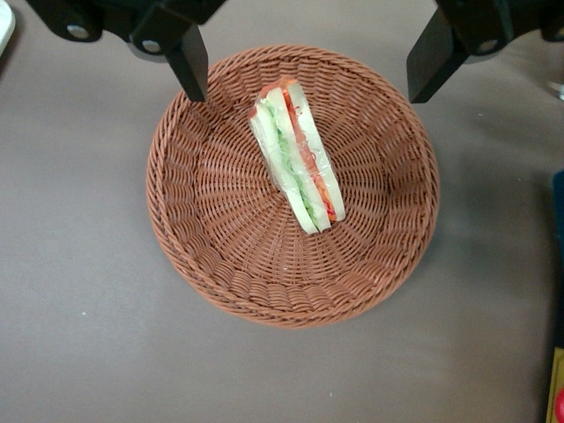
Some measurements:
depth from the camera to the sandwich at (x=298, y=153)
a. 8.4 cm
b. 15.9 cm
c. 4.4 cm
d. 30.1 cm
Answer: d
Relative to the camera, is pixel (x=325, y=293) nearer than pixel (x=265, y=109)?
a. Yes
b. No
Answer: b
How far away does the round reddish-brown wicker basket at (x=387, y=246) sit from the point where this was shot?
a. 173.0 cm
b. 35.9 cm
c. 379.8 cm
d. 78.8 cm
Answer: b
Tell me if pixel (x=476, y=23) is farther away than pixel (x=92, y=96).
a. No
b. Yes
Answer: a
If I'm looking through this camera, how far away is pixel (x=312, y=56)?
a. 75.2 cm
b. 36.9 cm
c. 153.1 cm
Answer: b
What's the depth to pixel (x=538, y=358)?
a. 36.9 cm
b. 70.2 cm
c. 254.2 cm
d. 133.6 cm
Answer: a
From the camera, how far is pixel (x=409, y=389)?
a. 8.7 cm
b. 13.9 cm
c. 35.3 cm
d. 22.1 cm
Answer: c
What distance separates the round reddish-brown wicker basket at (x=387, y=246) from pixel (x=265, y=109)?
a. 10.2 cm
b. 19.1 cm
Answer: b
